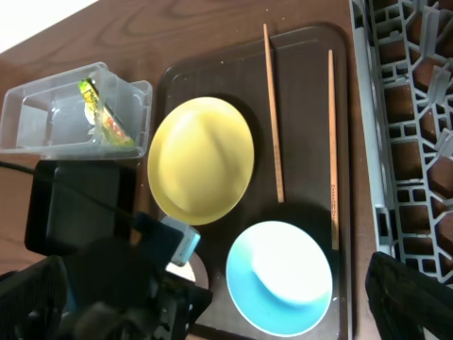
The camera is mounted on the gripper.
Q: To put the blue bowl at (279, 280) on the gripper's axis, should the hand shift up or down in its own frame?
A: down
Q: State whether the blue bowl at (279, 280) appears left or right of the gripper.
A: right
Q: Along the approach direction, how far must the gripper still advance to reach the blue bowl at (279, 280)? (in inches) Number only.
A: 8.3
